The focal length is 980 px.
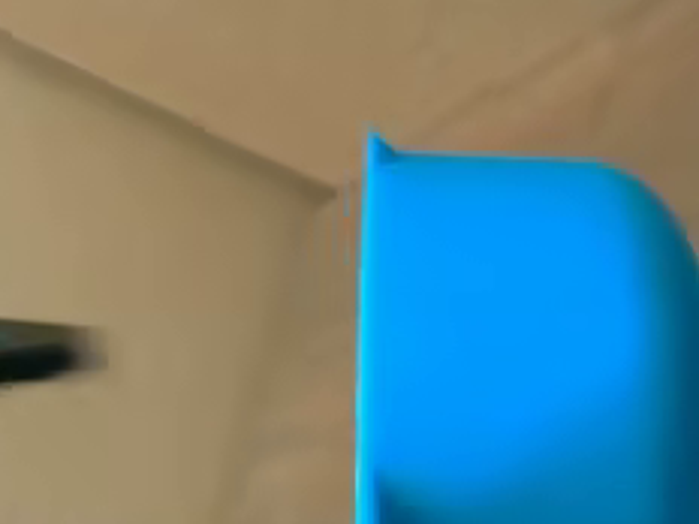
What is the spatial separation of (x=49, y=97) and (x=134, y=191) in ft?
0.38

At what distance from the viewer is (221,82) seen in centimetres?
83.6

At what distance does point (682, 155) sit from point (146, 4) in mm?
439

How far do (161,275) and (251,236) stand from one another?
0.342 ft

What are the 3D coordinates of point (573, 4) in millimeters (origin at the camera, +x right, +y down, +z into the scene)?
(145, -166, 626)

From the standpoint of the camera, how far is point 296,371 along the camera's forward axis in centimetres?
92.4

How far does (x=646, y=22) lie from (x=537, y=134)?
108mm

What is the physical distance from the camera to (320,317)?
3.008ft

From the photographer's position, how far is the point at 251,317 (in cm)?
98.7

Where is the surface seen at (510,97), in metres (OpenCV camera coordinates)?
(0.120, -0.121, 0.722)

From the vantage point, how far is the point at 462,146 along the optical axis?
772mm

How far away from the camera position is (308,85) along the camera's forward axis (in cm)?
79.9

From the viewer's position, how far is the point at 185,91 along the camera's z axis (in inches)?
34.39

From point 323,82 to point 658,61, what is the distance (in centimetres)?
30.3

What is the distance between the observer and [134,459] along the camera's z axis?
0.92m

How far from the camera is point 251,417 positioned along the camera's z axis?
3.199 ft

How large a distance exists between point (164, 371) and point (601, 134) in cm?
51.4

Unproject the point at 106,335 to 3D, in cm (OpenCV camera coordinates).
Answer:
(-22.3, 6.9, 91.3)
